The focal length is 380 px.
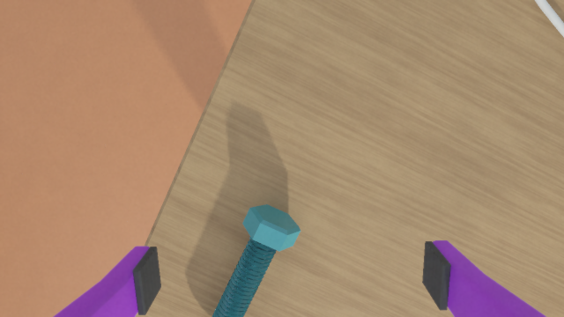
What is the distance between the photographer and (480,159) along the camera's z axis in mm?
196

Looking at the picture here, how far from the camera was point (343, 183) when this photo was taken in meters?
0.202

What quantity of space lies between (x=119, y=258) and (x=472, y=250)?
4.030 ft

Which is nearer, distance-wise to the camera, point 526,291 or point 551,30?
point 551,30

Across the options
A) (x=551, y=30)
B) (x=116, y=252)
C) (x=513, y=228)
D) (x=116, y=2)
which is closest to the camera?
(x=551, y=30)

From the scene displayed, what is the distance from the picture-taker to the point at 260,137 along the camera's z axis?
198 mm

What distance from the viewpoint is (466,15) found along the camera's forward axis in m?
0.181

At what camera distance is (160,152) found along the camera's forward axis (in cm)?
114.1

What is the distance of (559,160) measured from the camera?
19.5 centimetres

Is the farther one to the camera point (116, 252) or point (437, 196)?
point (116, 252)

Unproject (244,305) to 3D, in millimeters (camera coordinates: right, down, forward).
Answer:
(-20, 78, 201)

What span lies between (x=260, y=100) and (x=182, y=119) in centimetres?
96.7

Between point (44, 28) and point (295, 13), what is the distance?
1156mm

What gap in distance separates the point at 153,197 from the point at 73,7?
583mm

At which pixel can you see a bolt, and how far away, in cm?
[256,257], 19.2 cm

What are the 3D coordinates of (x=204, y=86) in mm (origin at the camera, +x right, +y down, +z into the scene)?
(-224, -206, 1092)

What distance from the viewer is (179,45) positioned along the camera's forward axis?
106.8 cm

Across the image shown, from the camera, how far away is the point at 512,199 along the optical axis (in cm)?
20.0
